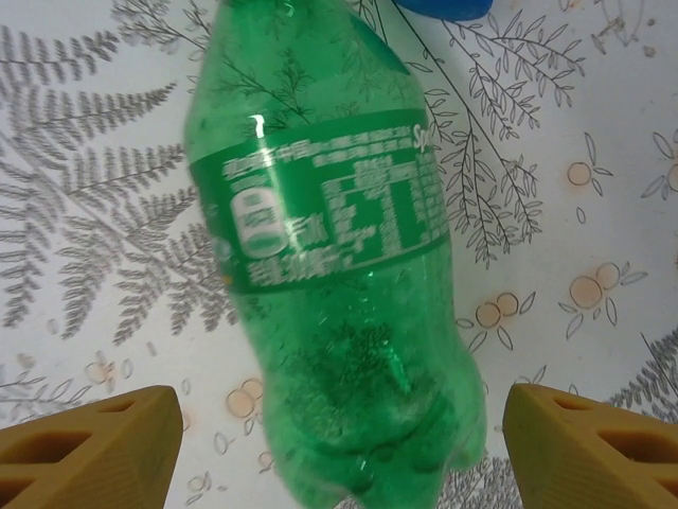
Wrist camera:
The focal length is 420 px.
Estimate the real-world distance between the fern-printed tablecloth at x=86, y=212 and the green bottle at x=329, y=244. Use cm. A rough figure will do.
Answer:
10 cm or so.
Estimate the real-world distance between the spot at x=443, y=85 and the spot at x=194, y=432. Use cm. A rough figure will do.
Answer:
15 cm or so.
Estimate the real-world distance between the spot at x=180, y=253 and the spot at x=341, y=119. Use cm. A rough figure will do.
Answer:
9 cm or so.
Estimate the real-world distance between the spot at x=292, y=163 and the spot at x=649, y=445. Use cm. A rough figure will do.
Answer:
8 cm or so.
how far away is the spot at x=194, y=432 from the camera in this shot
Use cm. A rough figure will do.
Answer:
Estimated at 15 cm.
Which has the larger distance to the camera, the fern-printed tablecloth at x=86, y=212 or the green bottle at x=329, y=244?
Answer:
The fern-printed tablecloth, by depth.
